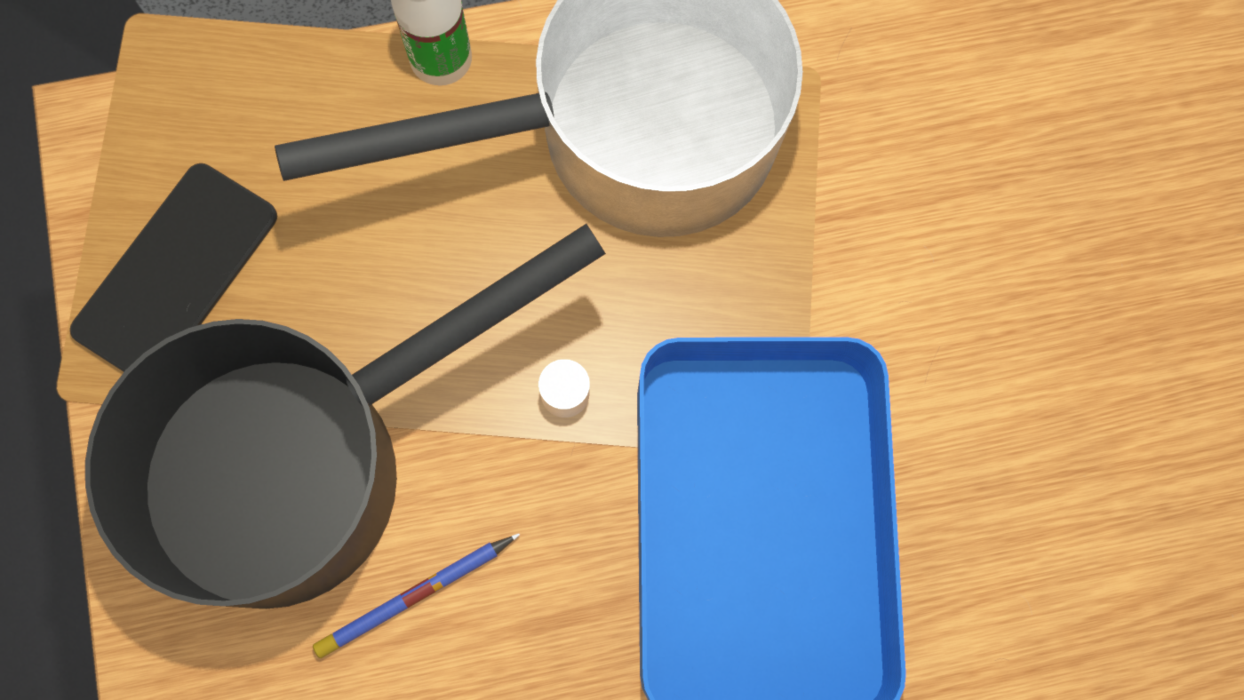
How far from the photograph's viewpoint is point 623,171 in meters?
0.897

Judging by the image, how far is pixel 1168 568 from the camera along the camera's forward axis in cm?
84.2

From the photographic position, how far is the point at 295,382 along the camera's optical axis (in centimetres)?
85.6

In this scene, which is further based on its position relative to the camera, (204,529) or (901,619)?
(204,529)

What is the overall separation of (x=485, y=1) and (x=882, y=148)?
0.663 meters

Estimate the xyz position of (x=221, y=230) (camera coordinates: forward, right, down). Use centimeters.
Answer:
(87.7, -27.4, -8.2)

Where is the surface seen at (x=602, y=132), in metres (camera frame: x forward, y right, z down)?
(0.903, -0.014, -0.153)

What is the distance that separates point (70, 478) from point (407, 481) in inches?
34.41

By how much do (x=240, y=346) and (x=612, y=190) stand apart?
257 millimetres

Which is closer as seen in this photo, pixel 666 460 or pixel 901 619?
pixel 901 619

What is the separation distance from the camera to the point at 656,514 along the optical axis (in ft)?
2.757

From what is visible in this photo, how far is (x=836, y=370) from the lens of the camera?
0.866 meters

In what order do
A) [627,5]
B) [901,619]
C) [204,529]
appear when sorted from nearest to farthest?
1. [901,619]
2. [204,529]
3. [627,5]

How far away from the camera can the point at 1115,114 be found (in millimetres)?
920

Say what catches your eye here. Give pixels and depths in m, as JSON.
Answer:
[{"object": "pen", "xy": [410, 597], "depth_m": 0.819}, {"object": "phone", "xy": [175, 266], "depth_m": 0.870}]

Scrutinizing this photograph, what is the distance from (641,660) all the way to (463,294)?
10.74 inches

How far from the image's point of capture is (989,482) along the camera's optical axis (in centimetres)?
85.4

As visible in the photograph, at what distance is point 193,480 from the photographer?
2.754 ft
